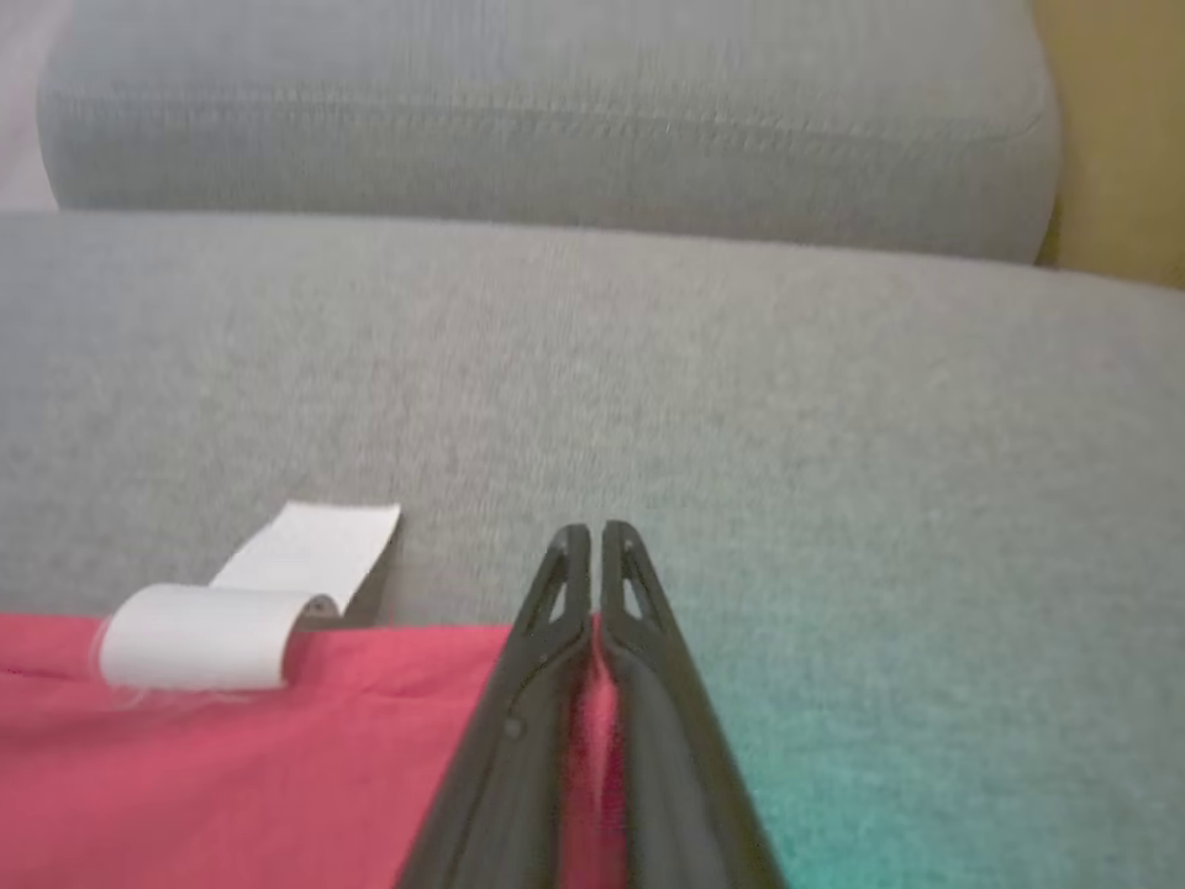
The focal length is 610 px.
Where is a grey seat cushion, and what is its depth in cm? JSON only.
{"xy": [819, 121], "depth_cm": 26.1}
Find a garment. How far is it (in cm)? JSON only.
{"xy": [1, 776], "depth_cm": 9.9}
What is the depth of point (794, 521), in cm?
13.3
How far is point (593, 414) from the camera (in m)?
0.147
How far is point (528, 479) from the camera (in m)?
0.136
